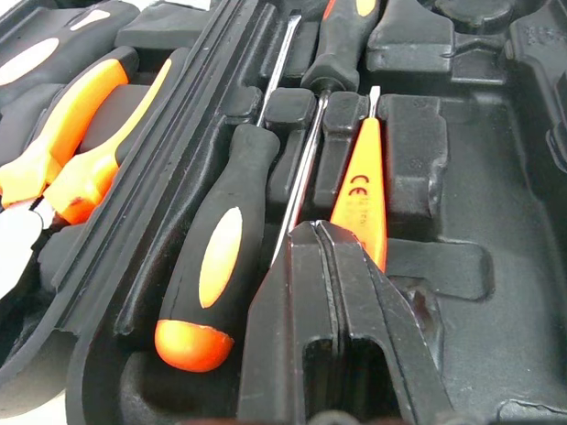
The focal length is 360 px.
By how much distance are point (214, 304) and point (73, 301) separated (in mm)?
39

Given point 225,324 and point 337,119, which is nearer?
point 225,324

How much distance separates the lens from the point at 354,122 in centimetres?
12.5

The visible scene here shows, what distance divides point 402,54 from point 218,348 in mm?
132

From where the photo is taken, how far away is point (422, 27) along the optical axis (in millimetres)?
152

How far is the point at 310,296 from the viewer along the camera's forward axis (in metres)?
0.078

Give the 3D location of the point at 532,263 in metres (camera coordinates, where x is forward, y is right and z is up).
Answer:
(0.106, 0.074, -0.015)

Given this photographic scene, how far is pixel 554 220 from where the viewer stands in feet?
0.358

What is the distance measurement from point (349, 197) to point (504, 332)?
0.183ft

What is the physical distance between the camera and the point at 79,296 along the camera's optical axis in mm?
98

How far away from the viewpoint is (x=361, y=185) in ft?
0.357

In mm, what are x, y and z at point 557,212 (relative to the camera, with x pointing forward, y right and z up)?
(109, 84, 0)

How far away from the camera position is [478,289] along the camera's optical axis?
0.340 ft

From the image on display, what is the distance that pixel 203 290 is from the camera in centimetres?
9.3

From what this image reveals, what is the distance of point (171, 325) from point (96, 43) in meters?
0.157

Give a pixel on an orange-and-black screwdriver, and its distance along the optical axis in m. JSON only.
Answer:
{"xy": [218, 255], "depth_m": 0.098}

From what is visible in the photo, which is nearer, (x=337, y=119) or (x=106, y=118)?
(x=337, y=119)

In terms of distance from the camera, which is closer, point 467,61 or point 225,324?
point 225,324
